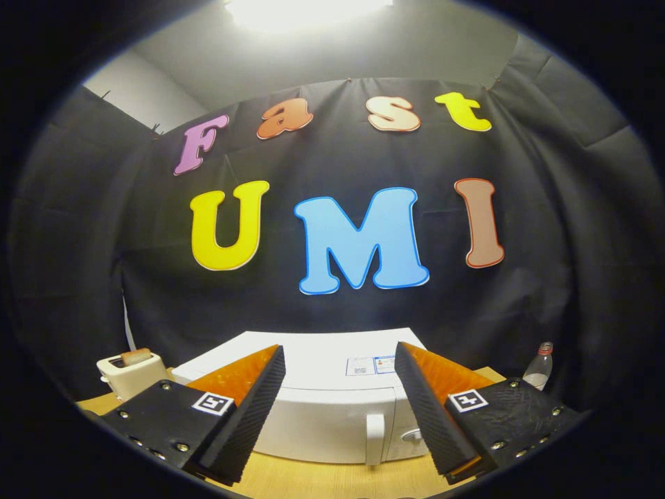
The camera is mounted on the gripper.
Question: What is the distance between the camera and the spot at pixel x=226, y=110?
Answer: 0.793 metres

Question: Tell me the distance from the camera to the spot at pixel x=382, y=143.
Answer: 0.634 metres

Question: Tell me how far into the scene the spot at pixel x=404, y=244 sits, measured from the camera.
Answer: 0.562 metres

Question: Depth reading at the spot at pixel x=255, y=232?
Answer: 0.640 metres

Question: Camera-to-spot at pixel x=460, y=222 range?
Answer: 0.554 metres

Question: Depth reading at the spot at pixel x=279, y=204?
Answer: 0.646 metres

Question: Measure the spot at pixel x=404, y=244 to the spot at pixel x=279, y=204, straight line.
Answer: 0.377 metres

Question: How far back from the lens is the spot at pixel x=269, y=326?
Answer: 0.593 metres

